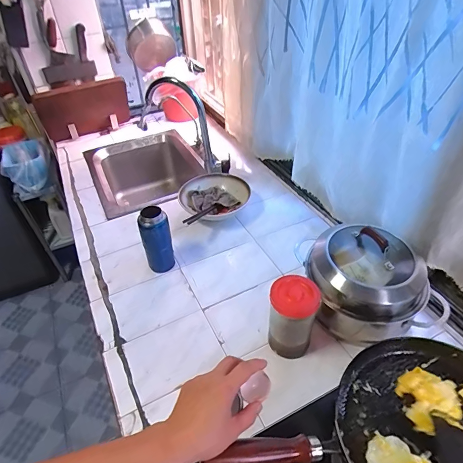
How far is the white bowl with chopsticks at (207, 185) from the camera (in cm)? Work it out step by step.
Endpoints: (177, 196), (250, 196)
Real size ≈ 21.8 cm
Size in pixels = 250 - 177 = 73 px
Focal length ≈ 340 px
Depth = focal length * real size / size in pixels = 340 * 21.8 / 73 = 101.5 cm
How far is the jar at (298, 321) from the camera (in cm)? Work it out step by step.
Endpoints: (296, 274), (293, 359)
Real size ≈ 16.5 cm
Size in pixels = sqrt((296 - 293)^2 + (359 - 274)^2) = 85 px
Depth = focal length * real size / size in pixels = 340 * 16.5 / 85 = 66.0 cm
